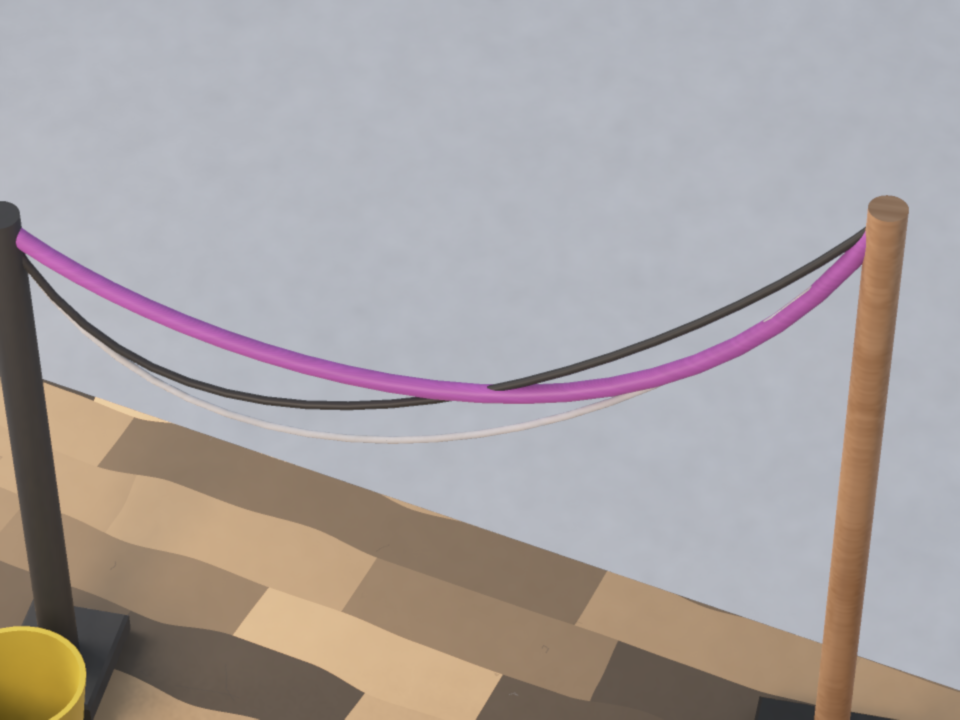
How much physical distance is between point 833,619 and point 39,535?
16.48 inches

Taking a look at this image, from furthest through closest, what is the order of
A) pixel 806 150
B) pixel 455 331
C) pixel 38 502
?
pixel 806 150 > pixel 455 331 > pixel 38 502

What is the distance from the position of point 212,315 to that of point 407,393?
61.39 inches

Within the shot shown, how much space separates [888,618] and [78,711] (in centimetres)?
128.7

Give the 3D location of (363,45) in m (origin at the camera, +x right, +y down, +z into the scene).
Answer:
(-0.125, -0.336, 3.394)

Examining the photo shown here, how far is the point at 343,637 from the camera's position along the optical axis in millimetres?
1774

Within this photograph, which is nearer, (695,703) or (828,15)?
(695,703)

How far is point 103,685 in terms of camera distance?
1.74m

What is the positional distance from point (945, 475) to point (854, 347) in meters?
1.49

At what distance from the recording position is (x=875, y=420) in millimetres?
1481

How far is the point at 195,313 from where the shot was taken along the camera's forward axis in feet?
10.13

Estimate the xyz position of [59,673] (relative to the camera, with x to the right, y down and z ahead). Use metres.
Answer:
(-0.222, 0.165, 1.674)

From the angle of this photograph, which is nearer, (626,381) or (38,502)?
(626,381)

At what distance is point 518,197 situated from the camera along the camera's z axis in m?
3.21

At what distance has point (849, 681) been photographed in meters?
1.61

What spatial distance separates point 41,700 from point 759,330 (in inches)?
18.52

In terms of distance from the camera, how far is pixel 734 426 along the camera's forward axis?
9.744 ft

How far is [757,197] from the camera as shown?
3.21 m

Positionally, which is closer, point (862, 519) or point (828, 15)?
point (862, 519)

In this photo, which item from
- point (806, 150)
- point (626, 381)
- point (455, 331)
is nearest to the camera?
point (626, 381)

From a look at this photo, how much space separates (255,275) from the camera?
3.13m

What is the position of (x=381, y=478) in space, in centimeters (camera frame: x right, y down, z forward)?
(-9.1, 10.9, 292.3)

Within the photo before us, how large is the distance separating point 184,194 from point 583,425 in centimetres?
51.9
